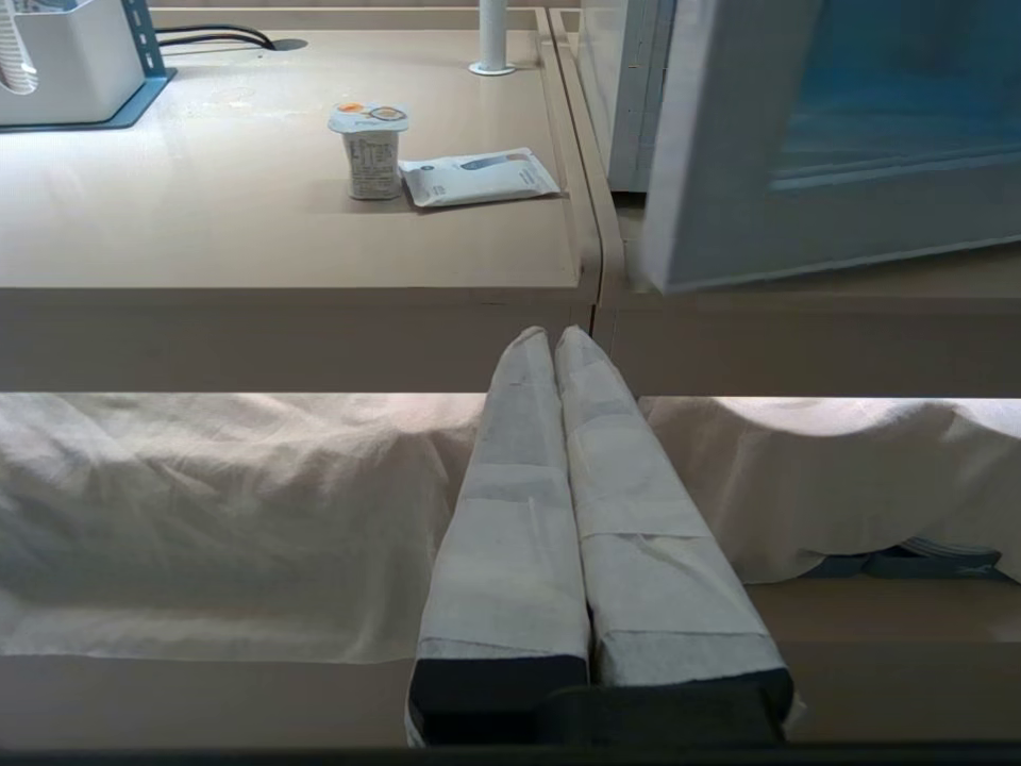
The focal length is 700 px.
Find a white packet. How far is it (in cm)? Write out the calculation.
Position in the image: (495, 177)
Edges: (407, 185), (547, 170)
Size in pixels = sqrt((547 - 407)^2 + (185 - 170)^2) = 141 px
Actual size: about 12.1 cm
Depth = focal length * actual size / size in pixels = 700 * 12.1 / 141 = 60.1 cm
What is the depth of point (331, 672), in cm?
82.7
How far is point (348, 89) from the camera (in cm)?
78.8
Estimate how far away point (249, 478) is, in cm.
77.4
